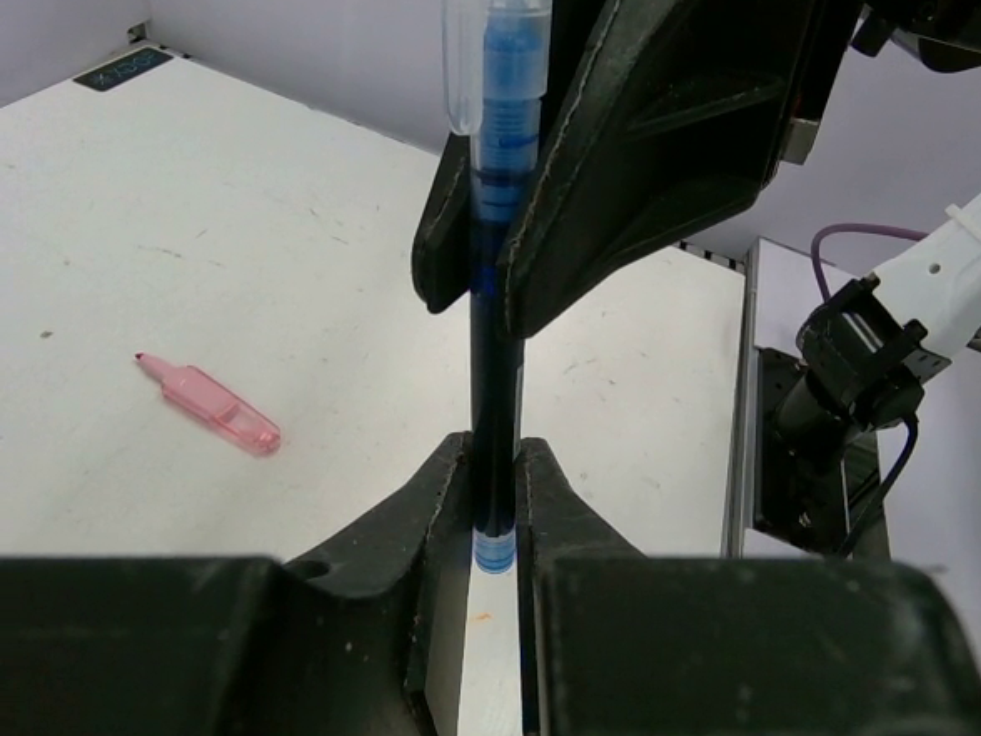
Sideways distance, fingertips to the pink pen near (191, 389)?
Should be 8.3 inches left.

How much farther forward along the gripper's axis is the pink pen near (191, 389) than the fingertips?
About 7.1 inches.

How far is the blue pen near (498, 12) in front of your fingers, counting only the gripper's forward direction?
Estimated 0.3 inches.

